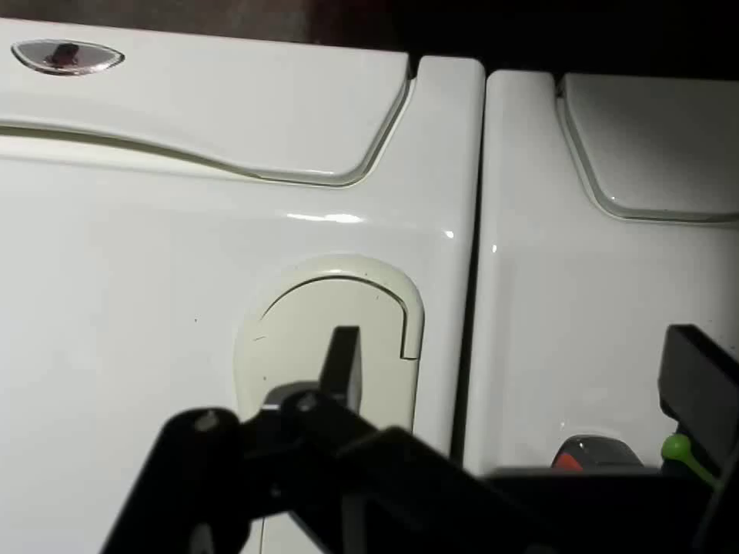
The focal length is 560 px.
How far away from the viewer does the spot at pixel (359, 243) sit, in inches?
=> 16.2 in
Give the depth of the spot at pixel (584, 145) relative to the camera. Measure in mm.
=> 409 mm
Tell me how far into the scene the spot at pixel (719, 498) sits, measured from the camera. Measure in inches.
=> 3.0 in
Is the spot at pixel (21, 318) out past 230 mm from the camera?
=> Yes
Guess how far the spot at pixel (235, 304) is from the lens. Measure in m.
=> 0.428 m
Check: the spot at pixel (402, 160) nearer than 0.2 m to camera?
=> No
